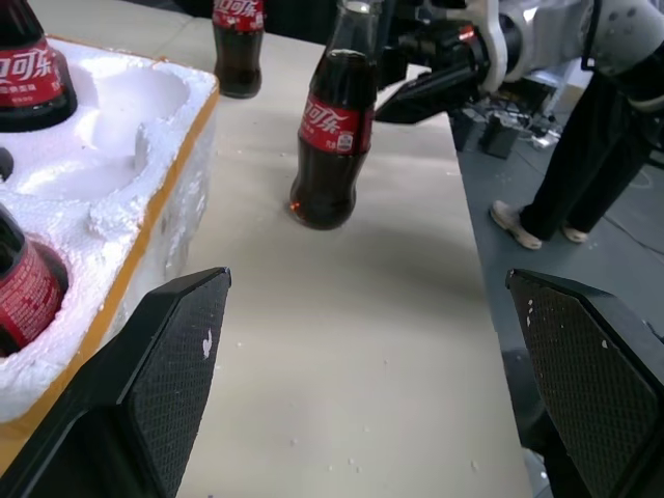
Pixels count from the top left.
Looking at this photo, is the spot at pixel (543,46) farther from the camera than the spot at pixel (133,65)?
yes

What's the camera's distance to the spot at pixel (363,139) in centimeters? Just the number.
28.6

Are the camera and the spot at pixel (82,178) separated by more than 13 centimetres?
yes

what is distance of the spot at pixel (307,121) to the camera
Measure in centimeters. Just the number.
28.6

